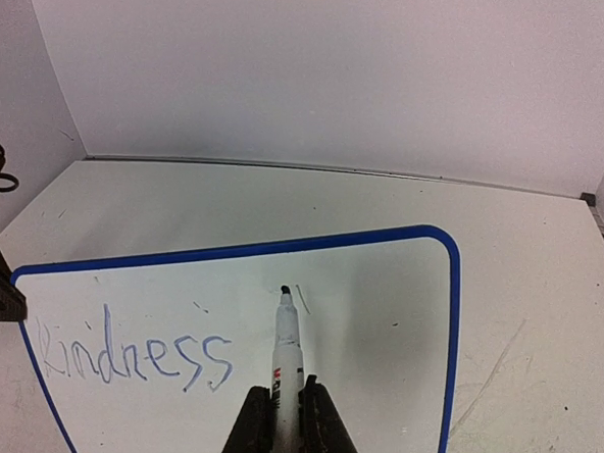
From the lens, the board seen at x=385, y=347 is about 192 mm away.
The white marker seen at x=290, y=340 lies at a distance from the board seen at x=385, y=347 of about 97 mm.
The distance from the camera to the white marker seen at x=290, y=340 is 115 mm.
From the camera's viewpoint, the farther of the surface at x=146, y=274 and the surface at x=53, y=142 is the surface at x=53, y=142.
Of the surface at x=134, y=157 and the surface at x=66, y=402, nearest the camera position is the surface at x=66, y=402.
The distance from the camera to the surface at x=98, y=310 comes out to 191 mm.
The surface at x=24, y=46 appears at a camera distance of 546 mm.
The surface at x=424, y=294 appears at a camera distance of 187 mm.
